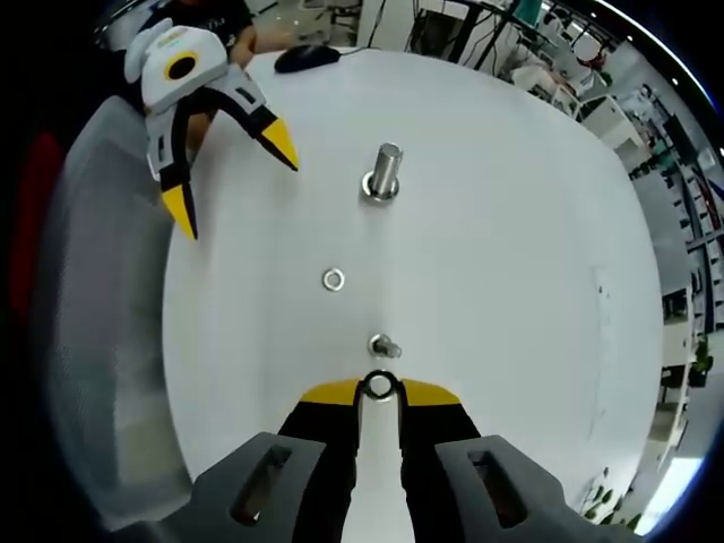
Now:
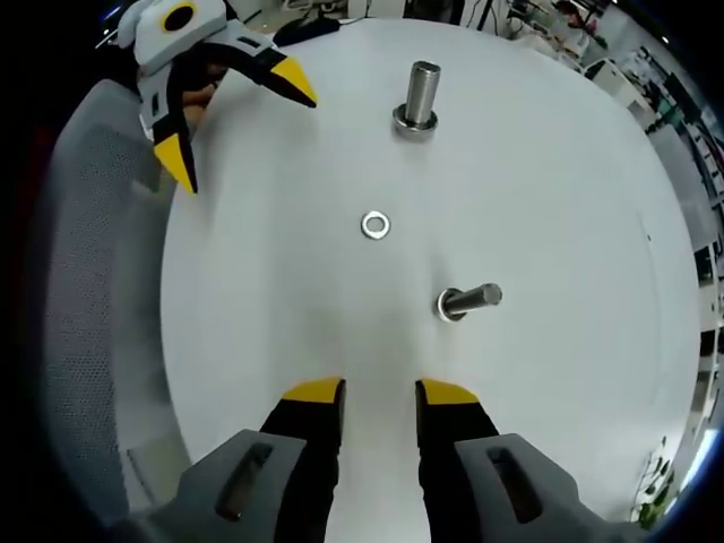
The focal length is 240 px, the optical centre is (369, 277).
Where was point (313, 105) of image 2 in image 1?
[296, 169]
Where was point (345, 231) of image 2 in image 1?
[309, 283]
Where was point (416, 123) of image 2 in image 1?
[379, 194]
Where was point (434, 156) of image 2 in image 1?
[391, 222]
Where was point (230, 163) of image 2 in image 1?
[224, 205]
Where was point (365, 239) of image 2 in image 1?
[325, 290]
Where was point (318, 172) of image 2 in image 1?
[295, 229]
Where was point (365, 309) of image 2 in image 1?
[320, 343]
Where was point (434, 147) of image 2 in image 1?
[394, 213]
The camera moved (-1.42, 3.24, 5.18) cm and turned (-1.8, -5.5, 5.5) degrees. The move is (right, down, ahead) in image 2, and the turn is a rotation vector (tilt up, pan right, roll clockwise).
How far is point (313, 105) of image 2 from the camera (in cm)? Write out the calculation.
In image 1: (296, 169)
Lens distortion: too large to triangulate
Depth: about 14.3 cm
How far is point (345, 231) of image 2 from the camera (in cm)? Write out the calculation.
In image 1: (309, 283)
Lens distortion: small
With the camera's turn undone = (309, 283) rotated by (1.8, 5.5, -5.5) degrees = (333, 280)
Parallax in y = 280 - 231 = 49 px
Pixels from centre = 280 - 277 = 3 px
Depth = (focal length * move down - pixels from centre * move ahead) / parallax = (240 * 3.24 - 3 * 5.18) / 49 = (777.6 - 15.54) / 49 = 762.06 / 49 = 15.6 cm
